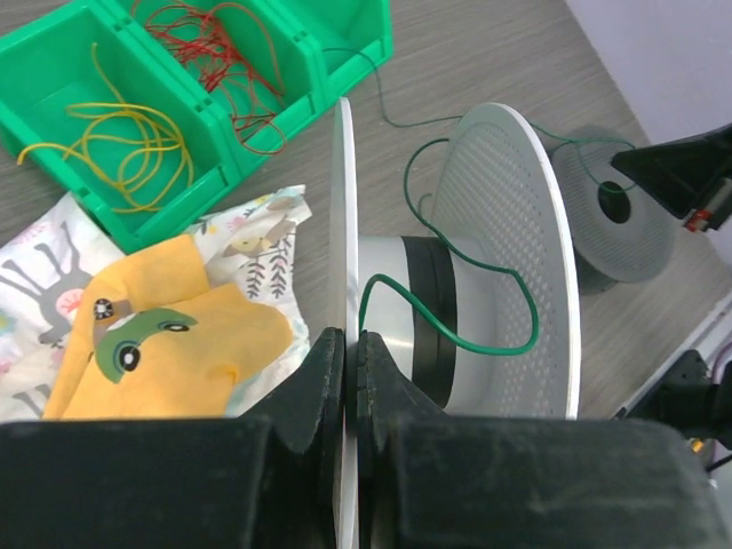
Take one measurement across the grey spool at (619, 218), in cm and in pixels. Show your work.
Real size ≈ 17.4 cm
Endpoints: (603, 142), (633, 281)
Size in pixels = √((633 - 603)² + (281 - 142)²) = 142 px
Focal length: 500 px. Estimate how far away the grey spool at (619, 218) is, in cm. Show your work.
Depth = focal length · real size / size in pixels = 500 · 17.4 / 142 = 61.3 cm
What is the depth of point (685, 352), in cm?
65.4
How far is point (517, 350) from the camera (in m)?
0.160
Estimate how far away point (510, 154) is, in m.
0.175
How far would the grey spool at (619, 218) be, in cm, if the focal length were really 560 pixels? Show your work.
Depth = focal length · real size / size in pixels = 560 · 17.4 / 142 = 68.6 cm
